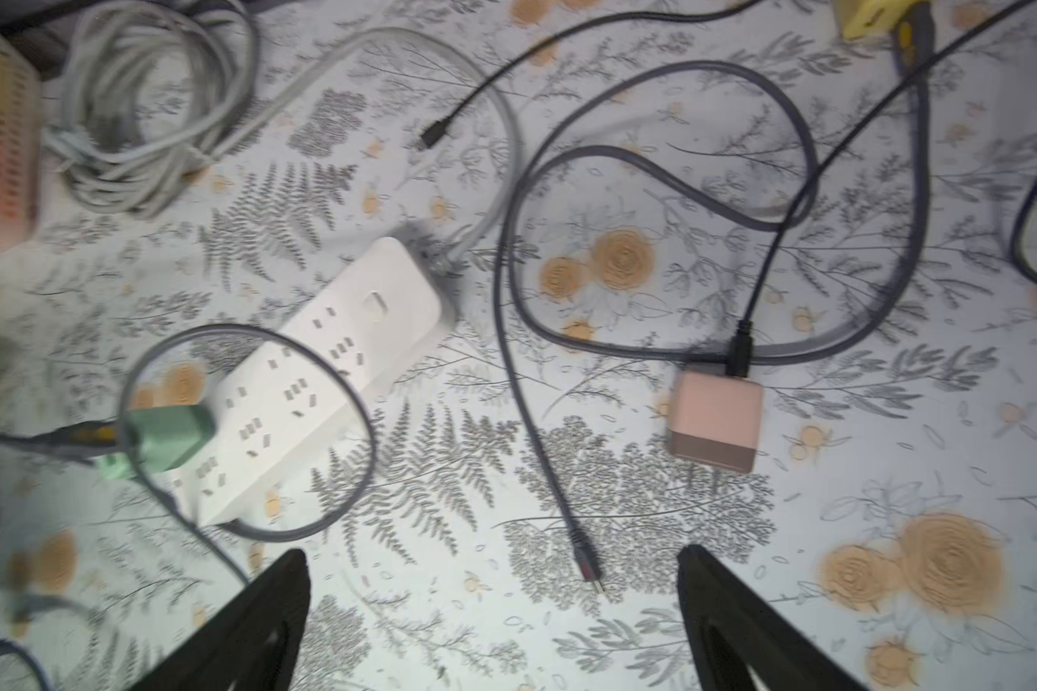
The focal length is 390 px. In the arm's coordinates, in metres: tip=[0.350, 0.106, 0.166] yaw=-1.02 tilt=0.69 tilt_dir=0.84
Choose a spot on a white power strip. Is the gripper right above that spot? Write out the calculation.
White power strip: at (378, 318)
Where the gripper would land: (548, 485)
Error right in the image ~ -0.108 m
Error up in the image ~ 0.098 m
Image right, in the arm's axes = (cos(yaw), sin(yaw)) = (cos(-1.02), sin(-1.02)) = (0.523, -0.852)
Image up, in the arm's axes = (-sin(yaw), cos(yaw)) = (0.852, 0.523)
Move = error right * image right + error up * image up = -0.108 * (0.523, -0.852) + 0.098 * (0.852, 0.523) = (0.027, 0.143) m
Goal = tip + move = (0.350, 0.106) + (0.027, 0.143) = (0.377, 0.249) m
Length of the move = sqrt(0.027**2 + 0.143**2) = 0.146 m
Lined up (within 0.02 m)? 0.146 >= 0.02, so no
